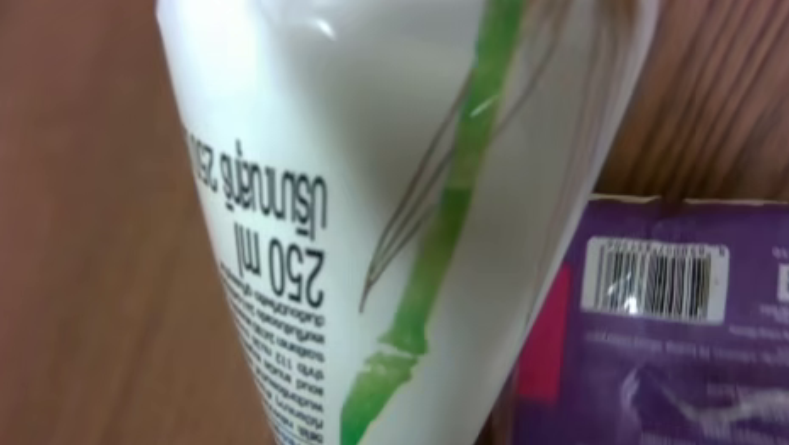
A gripper closing on the white barcode label at pixel (659, 281) needs an opening of about 1.9 cm.
